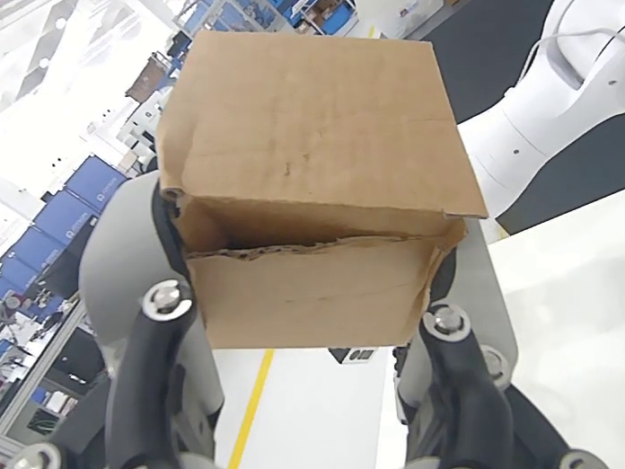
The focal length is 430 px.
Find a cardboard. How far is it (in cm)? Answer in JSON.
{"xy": [316, 172], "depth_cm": 10.3}
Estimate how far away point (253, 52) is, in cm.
13.6
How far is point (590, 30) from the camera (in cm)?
35.2
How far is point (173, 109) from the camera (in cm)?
11.6
